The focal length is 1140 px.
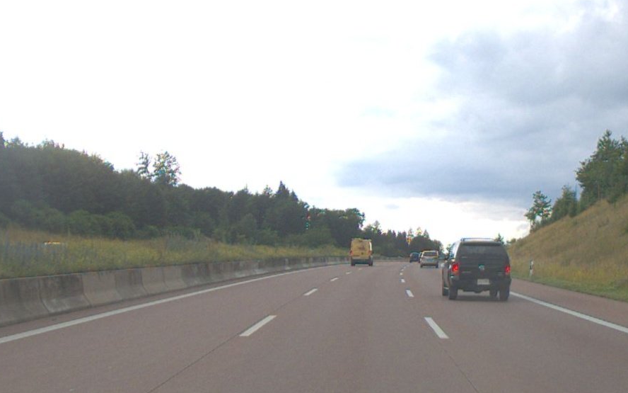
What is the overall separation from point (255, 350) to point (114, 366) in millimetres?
2868

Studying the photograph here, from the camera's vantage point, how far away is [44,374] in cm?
1352

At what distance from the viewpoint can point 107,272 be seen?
99.4 feet

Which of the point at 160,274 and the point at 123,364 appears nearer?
the point at 123,364

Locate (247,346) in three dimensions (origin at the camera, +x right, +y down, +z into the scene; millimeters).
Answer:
(-1005, 2187, 17493)

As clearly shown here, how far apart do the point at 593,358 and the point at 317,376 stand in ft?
15.3

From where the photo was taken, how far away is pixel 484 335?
2009cm

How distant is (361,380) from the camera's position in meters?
13.0

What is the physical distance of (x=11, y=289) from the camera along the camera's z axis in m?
22.4

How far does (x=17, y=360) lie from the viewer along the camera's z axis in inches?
596

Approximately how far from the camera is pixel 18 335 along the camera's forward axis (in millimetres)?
18807

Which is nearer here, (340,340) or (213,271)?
(340,340)

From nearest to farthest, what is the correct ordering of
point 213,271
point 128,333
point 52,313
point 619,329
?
point 128,333 < point 619,329 < point 52,313 < point 213,271

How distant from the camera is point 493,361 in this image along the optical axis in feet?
50.8

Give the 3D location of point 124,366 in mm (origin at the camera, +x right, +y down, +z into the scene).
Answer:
(-2376, 2030, 14405)

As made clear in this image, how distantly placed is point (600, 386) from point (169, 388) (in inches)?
189

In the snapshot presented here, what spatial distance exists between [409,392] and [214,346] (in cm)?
593

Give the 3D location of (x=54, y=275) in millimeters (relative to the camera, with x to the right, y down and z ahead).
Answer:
(-5783, 1684, 25833)

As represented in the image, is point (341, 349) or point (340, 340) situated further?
point (340, 340)

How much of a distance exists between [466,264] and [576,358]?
17414mm

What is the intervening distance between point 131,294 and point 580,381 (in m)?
20.9

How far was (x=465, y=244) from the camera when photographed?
33789 mm

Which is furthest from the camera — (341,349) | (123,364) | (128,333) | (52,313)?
(52,313)
